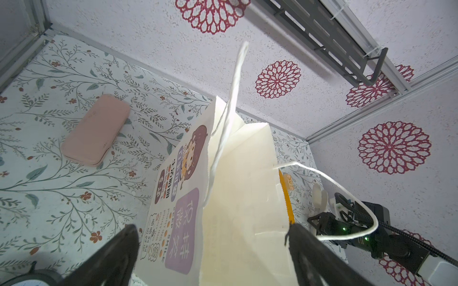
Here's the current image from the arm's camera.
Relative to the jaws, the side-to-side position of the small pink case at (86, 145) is 25.9 centimeters left.
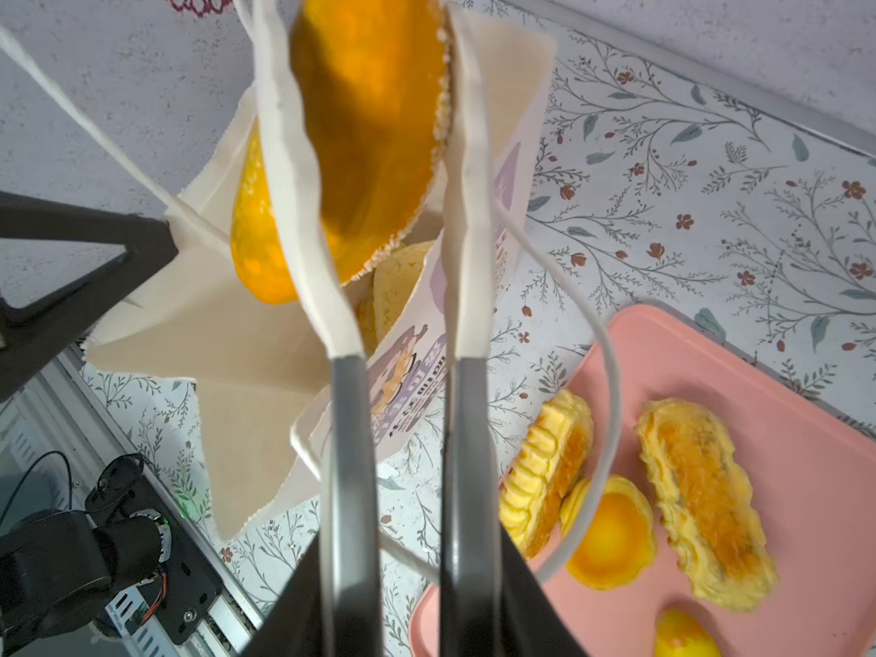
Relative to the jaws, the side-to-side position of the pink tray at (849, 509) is 35.7 centimeters right.
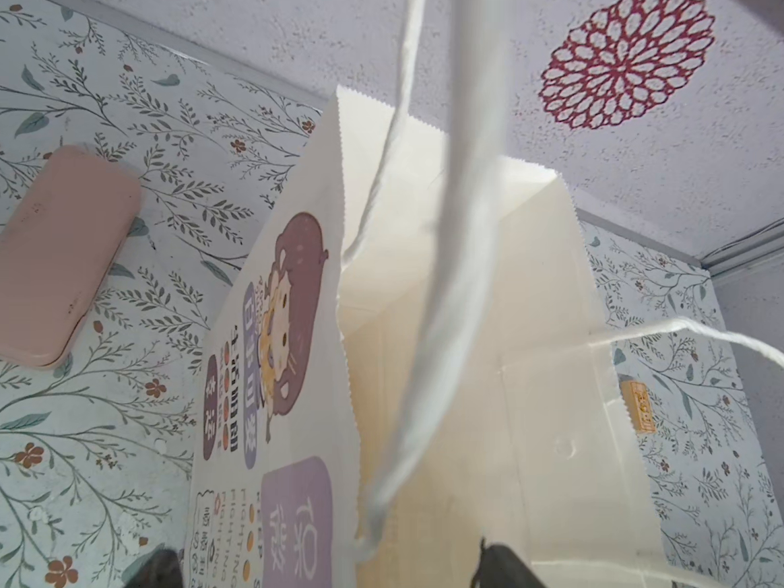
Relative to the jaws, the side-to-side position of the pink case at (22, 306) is 21.4 centimeters left.
